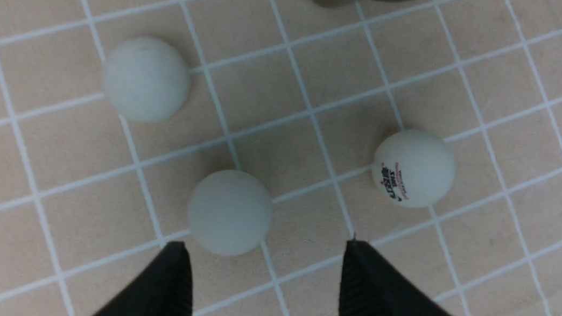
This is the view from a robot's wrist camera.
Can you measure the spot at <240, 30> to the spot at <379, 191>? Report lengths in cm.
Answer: 11.6 centimetres
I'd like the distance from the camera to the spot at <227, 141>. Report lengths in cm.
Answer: 25.1 centimetres
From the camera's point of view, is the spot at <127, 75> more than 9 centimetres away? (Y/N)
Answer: Y
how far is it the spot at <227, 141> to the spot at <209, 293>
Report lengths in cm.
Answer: 7.7 centimetres
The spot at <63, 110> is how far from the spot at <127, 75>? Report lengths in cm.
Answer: 4.8 centimetres
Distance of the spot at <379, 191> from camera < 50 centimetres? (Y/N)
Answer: Y
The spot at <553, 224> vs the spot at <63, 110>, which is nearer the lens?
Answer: The spot at <63, 110>
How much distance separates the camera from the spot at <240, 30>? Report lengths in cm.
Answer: 26.2 centimetres
